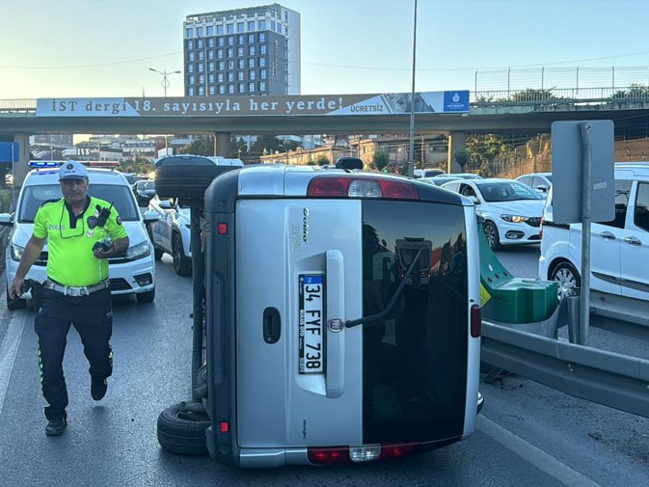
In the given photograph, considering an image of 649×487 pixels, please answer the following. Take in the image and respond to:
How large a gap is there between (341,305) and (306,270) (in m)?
0.26

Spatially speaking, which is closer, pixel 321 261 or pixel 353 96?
pixel 321 261

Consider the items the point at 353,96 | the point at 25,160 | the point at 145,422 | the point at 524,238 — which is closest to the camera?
the point at 145,422

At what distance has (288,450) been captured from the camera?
161 inches

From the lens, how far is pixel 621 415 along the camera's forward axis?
19.0ft

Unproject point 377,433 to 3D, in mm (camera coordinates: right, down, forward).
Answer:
(287, 1028, 4133)

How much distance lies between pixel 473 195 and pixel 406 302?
14.1m

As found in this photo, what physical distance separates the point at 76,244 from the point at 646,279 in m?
6.35

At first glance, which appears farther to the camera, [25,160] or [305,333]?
[25,160]

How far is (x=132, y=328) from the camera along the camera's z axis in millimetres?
9356

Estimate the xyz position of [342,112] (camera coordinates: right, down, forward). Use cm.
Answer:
(128, -915, 5336)

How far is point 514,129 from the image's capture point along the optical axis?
56.3m

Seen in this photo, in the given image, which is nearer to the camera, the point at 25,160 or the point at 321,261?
the point at 321,261

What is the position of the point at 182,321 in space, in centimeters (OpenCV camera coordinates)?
(-178, 98, 970)

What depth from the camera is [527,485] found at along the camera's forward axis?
176 inches

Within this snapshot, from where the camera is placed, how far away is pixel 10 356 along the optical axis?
7940mm

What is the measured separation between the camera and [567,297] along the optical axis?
648cm

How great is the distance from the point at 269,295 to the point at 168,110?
54.1 meters

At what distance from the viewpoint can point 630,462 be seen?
4.80 meters

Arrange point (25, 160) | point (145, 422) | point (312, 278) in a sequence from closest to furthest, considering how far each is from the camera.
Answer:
point (312, 278) → point (145, 422) → point (25, 160)

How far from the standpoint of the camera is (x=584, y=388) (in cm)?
484

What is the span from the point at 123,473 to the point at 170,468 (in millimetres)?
280

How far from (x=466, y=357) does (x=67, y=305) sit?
3.03 metres
